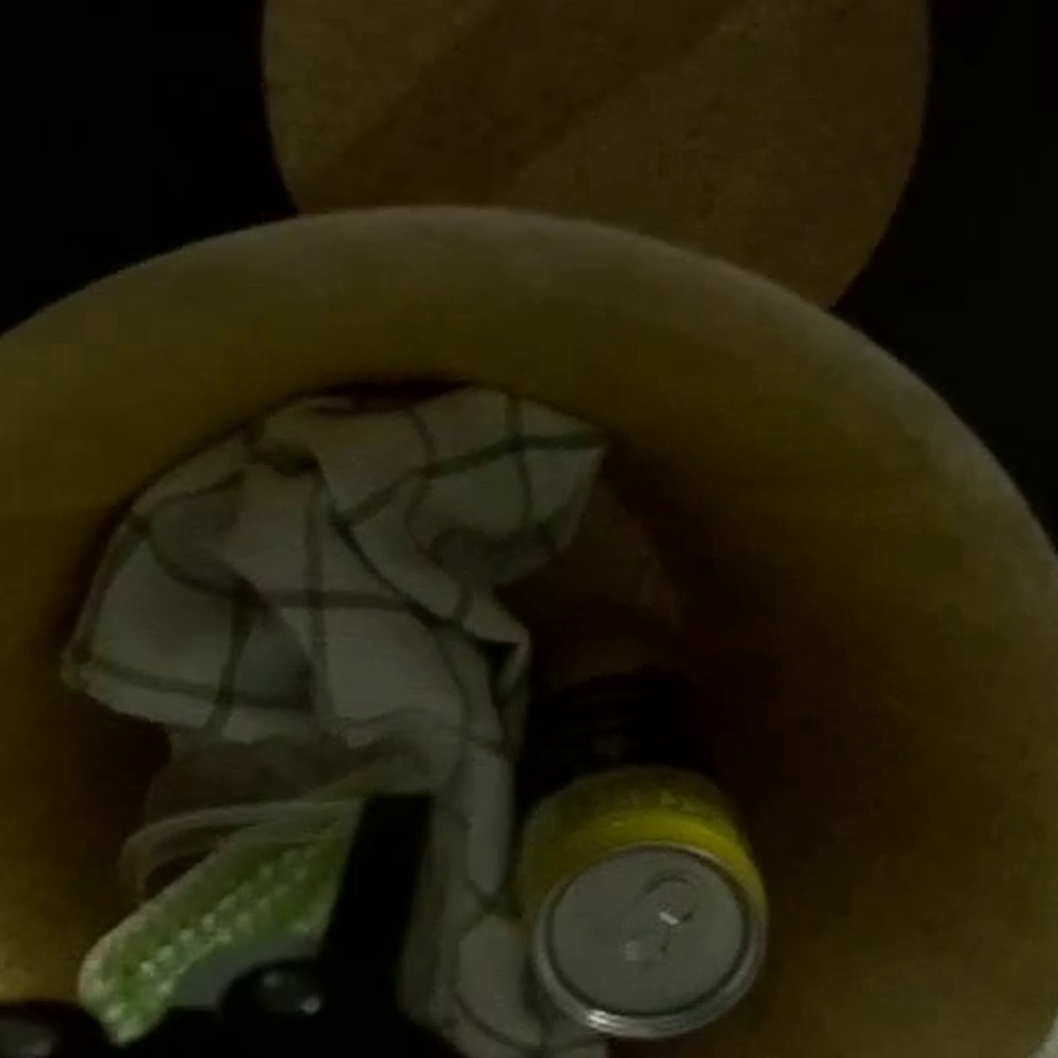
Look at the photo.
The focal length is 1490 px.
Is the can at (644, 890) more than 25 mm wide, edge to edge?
Yes.
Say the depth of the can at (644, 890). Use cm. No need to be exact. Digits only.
34
